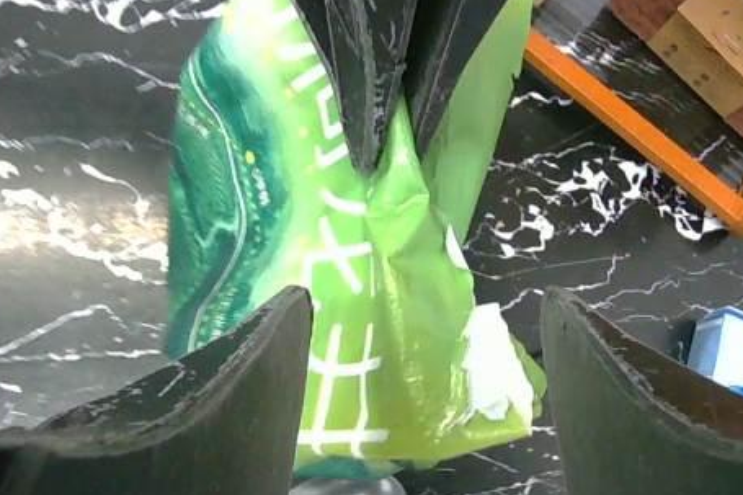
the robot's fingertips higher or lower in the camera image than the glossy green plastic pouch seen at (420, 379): Higher.
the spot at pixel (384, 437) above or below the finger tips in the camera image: Below.
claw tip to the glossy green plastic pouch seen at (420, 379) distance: 0.8 inches.
